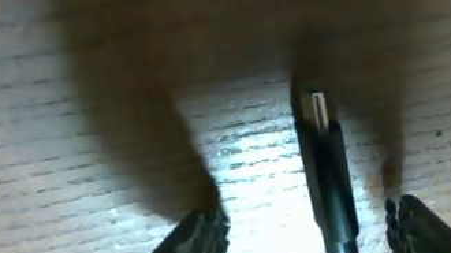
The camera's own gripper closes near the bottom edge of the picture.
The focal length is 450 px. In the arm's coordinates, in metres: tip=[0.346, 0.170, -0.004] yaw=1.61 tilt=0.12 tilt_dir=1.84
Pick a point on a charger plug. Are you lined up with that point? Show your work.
Charger plug: pixel (325, 164)
Going straight down, the gripper lands at: (288, 222)
Offset right in the image ≈ 0.007 m
Offset up in the image ≈ 0.021 m
Image right, in the arm's axes = (cos(yaw), sin(yaw)) = (cos(1.61), sin(1.61)) = (-0.039, 0.999)
Image up, in the arm's axes = (-sin(yaw), cos(yaw)) = (-0.999, -0.039)
Move = offset right * image right + offset up * image up = 0.007 * (-0.039, 0.999) + 0.021 * (-0.999, -0.039) = (-0.021, 0.006) m
Target = tip + move = (0.346, 0.170) + (-0.021, 0.006) = (0.325, 0.176) m
Distance to move = sqrt((-0.021)^2 + 0.006^2) = 0.022 m
Lined up (within 0.02 m)? 0.022 >= 0.02, so no
